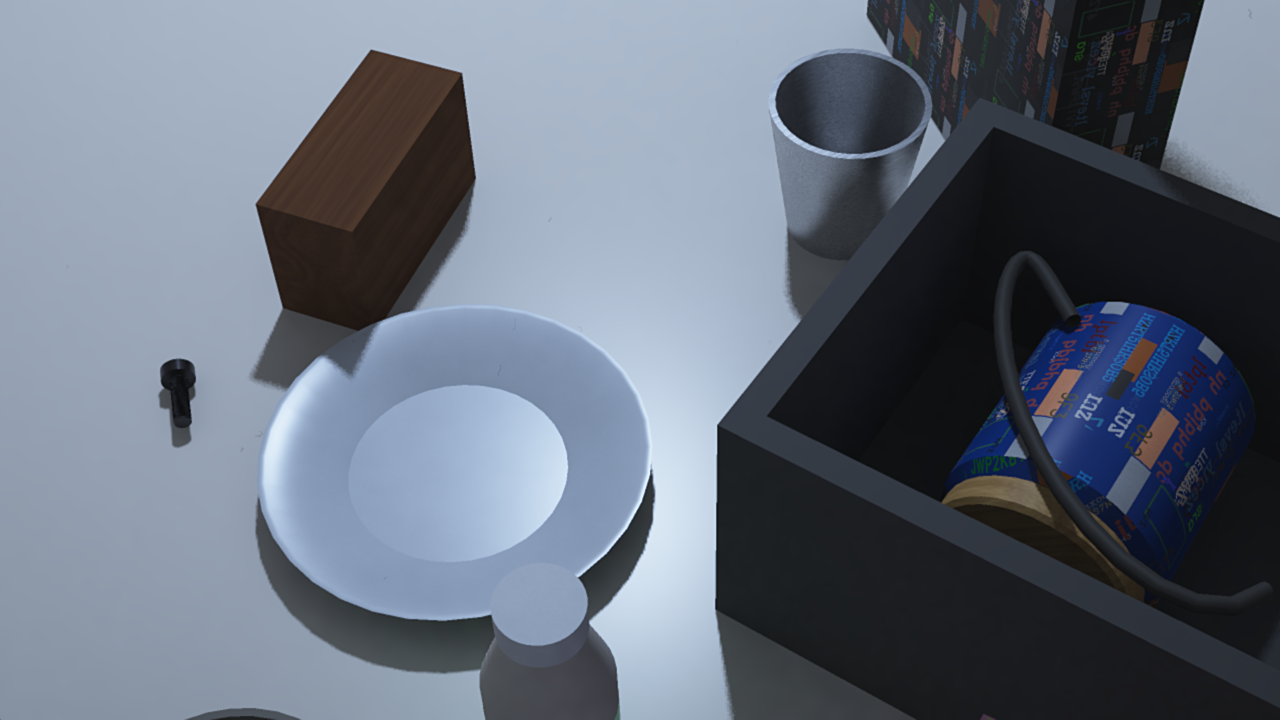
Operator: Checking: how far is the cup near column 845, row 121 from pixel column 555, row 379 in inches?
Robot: 7.4
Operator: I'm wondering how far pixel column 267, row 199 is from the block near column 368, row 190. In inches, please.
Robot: 1.7
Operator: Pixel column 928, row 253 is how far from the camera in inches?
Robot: 28.9
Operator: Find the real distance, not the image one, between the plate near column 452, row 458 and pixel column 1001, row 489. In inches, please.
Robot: 9.5
